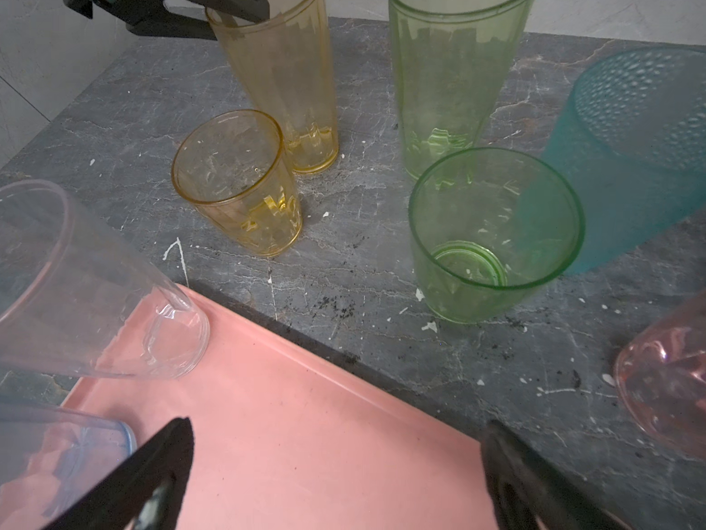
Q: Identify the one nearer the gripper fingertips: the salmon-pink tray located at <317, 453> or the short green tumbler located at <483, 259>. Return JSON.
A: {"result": "salmon-pink tray"}
